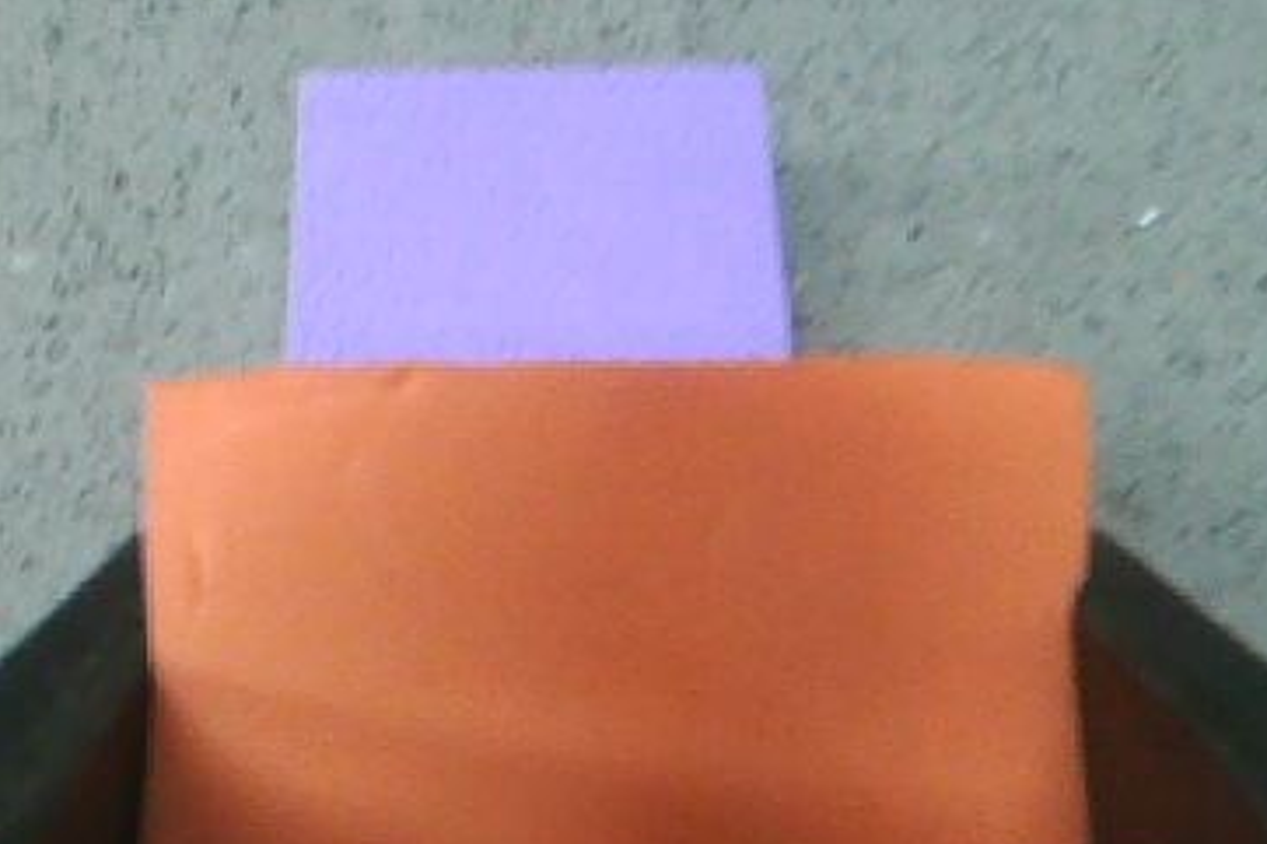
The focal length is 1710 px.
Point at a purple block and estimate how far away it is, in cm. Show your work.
Location: (484, 211)
Endpoints: (294, 217), (773, 212)
Size in pixels = √((773 - 294)² + (217 - 212)²) = 479 px
Physical size ≈ 5.9 cm
Depth = focal length × physical size / size in pixels = 1710 × 5.9 / 479 = 21.1 cm
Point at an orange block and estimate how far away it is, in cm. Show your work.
Location: (617, 800)
Endpoints: (152, 761), (1079, 761)
Size in pixels = 1079 - 152 = 927 px
Physical size ≈ 5.4 cm
Depth = focal length × physical size / size in pixels = 1710 × 5.4 / 927 = 10.0 cm
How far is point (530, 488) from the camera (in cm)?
10.1
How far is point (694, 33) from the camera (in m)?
0.30
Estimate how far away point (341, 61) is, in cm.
29.3
